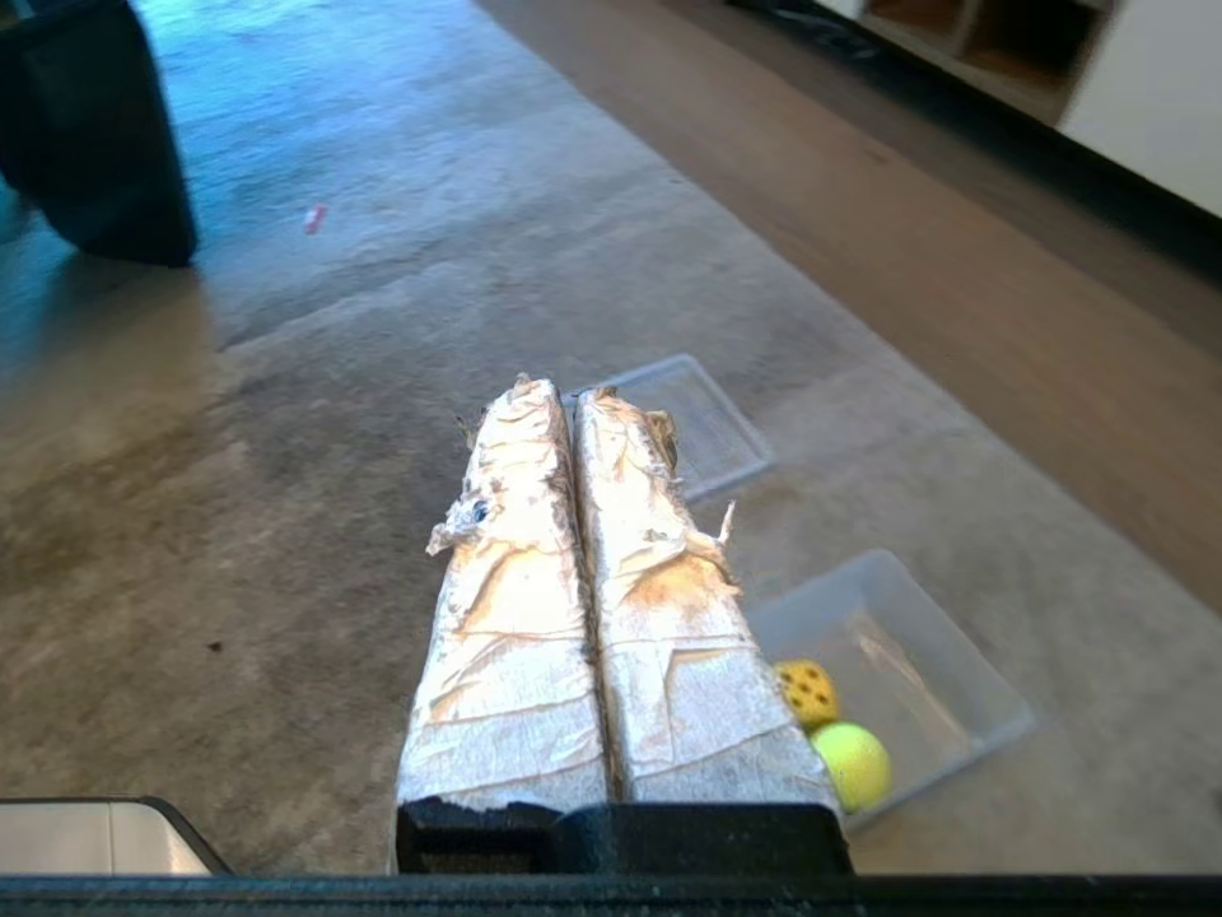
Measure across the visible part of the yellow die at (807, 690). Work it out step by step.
Physical size ≈ 5.4 cm
Edge pixels: (797, 660), (820, 725)
Size in pixels = √((820 - 797)² + (725 - 660)²) = 69 px
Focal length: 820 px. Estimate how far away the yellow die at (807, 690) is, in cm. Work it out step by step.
Distance = focal length · physical size / size in pixels = 820 · 5.4 / 69 = 64.2 cm
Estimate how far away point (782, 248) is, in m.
1.118
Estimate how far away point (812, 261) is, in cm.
110.0
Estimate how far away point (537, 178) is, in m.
1.244
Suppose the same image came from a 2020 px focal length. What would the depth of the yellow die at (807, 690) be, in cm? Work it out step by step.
Distance = focal length · physical size / size in pixels = 2020 · 5.4 / 69 = 158.1 cm
